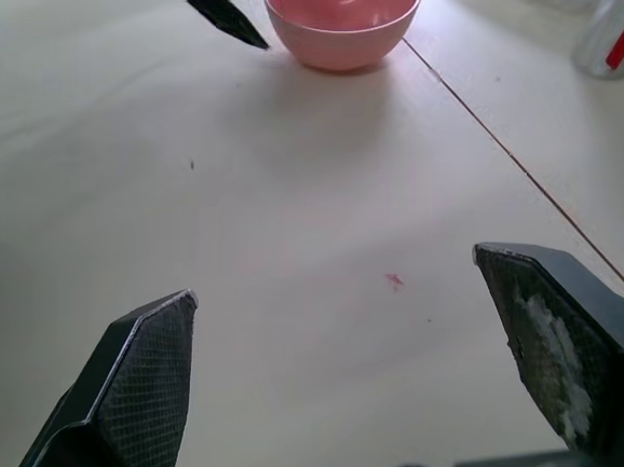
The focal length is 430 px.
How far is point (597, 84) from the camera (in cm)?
36.1
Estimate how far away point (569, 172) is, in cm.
31.2
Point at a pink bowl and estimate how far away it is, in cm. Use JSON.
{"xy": [331, 35], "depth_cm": 32.2}
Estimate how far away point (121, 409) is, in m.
0.066
